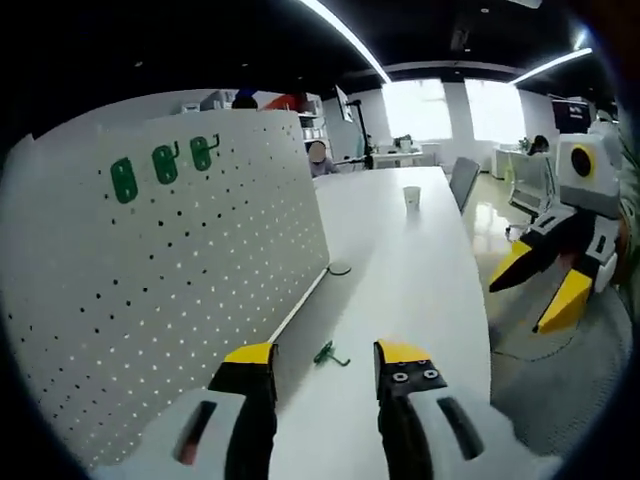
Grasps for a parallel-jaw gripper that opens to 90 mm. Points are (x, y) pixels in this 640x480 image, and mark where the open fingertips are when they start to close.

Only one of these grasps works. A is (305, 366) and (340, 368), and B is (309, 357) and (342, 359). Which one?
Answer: B

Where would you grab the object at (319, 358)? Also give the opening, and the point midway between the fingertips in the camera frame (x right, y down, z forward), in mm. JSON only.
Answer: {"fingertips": [[316, 352], [340, 355]], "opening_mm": 37, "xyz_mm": [7, 164, 288]}

